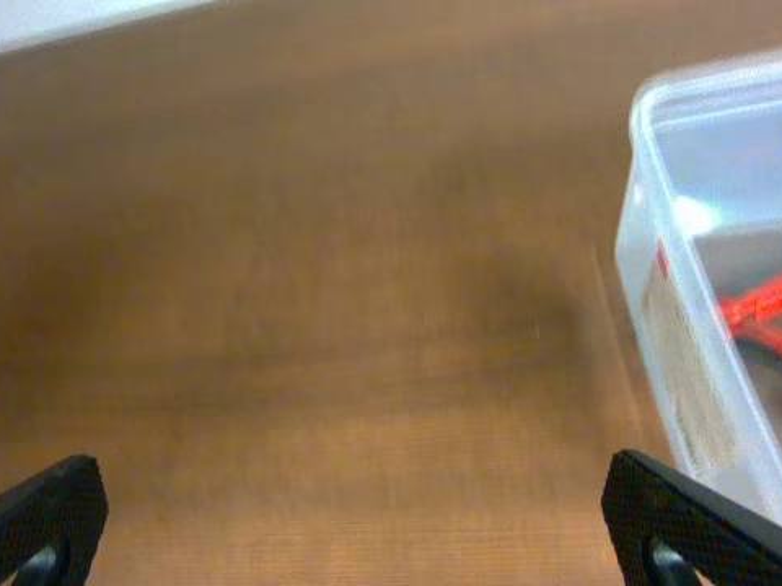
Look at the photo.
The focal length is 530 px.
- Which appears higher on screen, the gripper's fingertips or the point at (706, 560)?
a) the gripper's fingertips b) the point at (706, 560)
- a)
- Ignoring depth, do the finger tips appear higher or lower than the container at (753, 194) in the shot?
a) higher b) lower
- b)
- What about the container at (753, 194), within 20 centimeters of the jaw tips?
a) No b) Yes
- a)
